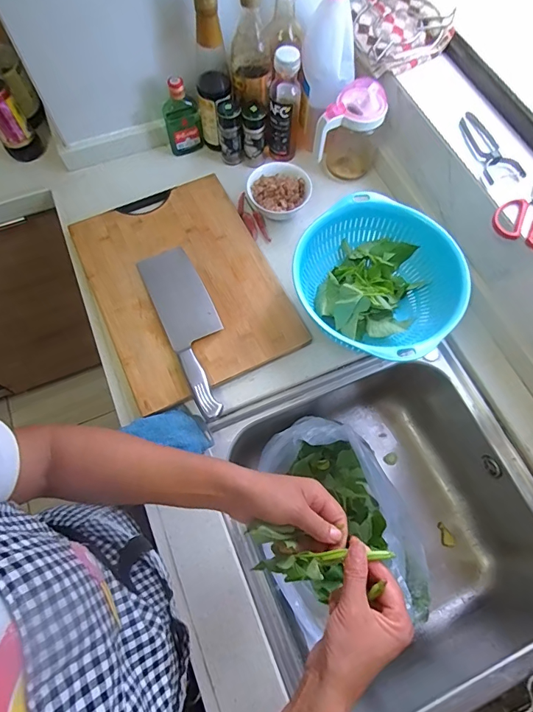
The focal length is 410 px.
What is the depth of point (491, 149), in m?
0.612
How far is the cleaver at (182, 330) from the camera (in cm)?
63.6
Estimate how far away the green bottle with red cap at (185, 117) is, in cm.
75.7
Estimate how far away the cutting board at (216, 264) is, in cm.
68.2
